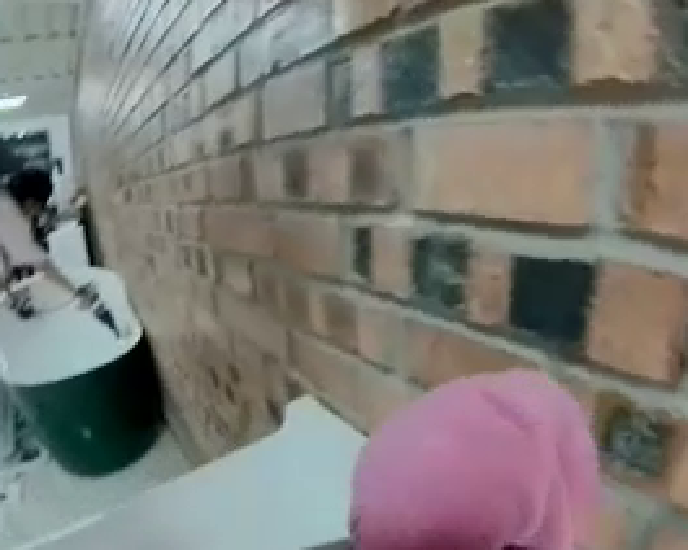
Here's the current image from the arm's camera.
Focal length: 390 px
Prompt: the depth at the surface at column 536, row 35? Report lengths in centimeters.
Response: 15.8 cm, roughly.

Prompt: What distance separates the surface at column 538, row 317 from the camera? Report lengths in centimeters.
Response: I'd estimate 18.1 cm.

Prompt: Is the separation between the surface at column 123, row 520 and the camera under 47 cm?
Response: Yes

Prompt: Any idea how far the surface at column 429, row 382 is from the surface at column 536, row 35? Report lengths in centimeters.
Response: I'd say 21.5 cm.

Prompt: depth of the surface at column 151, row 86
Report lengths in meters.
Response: I'd estimate 0.756 m.

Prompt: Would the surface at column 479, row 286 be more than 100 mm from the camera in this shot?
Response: Yes

